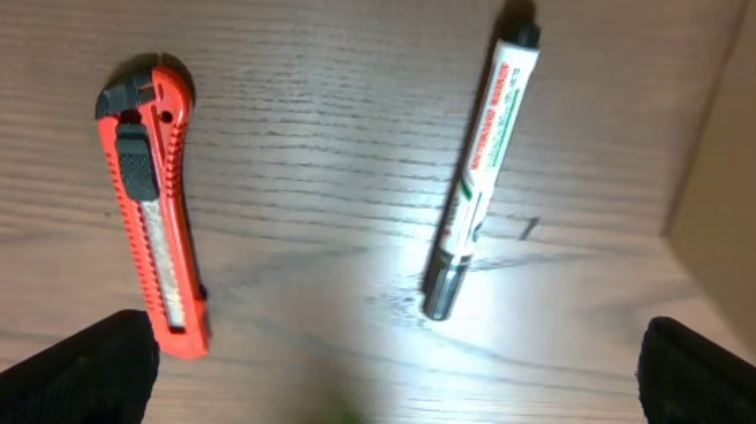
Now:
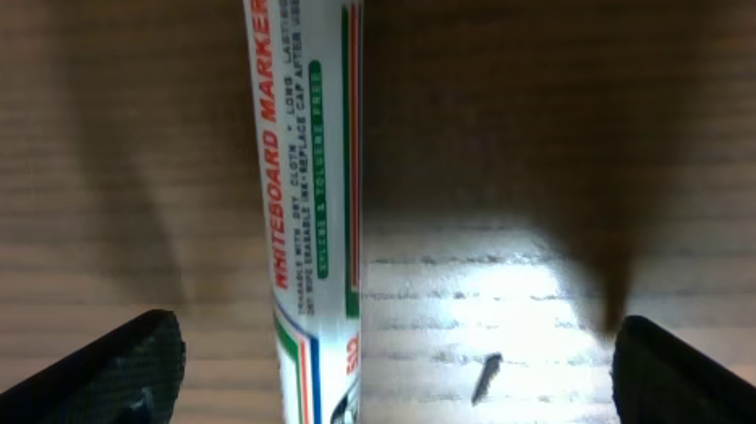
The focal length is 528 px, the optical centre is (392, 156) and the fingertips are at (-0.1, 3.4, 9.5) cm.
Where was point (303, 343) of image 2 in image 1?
[476, 193]
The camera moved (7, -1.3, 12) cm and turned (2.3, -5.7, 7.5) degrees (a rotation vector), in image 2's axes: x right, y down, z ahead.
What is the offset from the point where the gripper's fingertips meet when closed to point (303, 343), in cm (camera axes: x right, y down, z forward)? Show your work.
Same point in image 1: (476, 193)
Lens distortion: small
Corrected for the turn = (476, 193) rotated by (-2.3, 5.7, -7.5) degrees = (537, 200)
Parallax in x = 537 - 303 = 234 px
Pixels from centre = 537 - 392 = 145 px
Depth = (focal length * move right - pixels from centre * move ahead) / parallax = (528 * 7 - 145 * 12) / 234 = (3696 - 1740) / 234 = 1956 / 234 = 8.4 cm
Right of the camera = (x - centre x) * depth / focal length = (303 - 392) * 8.4 / 528 = -1.4 cm
Down from the camera = (y - centre y) * depth / focal length = (343 - 156) * 8.4 / 528 = 3.0 cm
From the fingertips = (right, down, depth) - fingertips = (-1.4, 3.0, 8.4) - (-0.1, 3.4, 9.5) = (-1.3, -0.4, -1.1) cm
If I closed now, would that point be between the fingertips? yes
